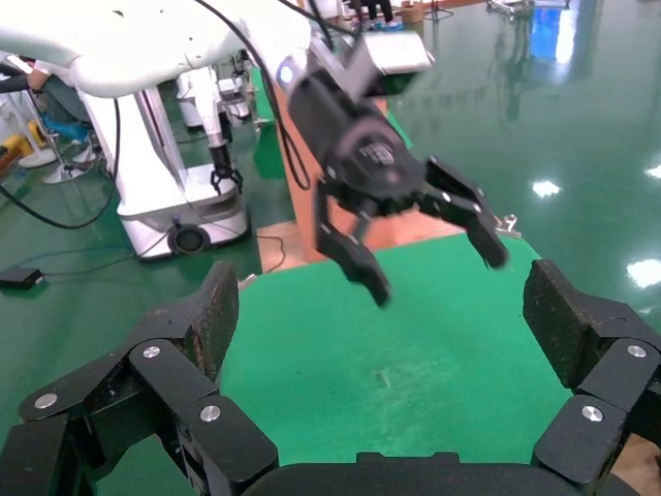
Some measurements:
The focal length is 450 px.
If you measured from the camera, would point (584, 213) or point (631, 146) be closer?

point (584, 213)

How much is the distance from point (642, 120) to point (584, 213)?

1.03 m

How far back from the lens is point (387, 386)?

0.62 m

